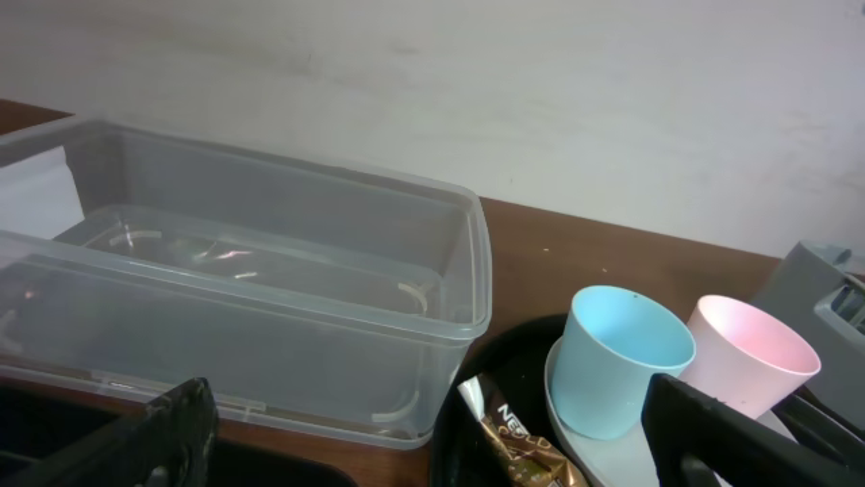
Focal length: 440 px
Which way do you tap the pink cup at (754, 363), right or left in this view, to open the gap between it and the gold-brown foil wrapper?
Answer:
Right
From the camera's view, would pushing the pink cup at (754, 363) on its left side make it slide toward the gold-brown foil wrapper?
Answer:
No
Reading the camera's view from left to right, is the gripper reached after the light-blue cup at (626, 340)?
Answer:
No
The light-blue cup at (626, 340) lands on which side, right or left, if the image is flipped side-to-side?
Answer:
Left
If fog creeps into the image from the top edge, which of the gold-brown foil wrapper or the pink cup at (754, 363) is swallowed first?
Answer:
The pink cup
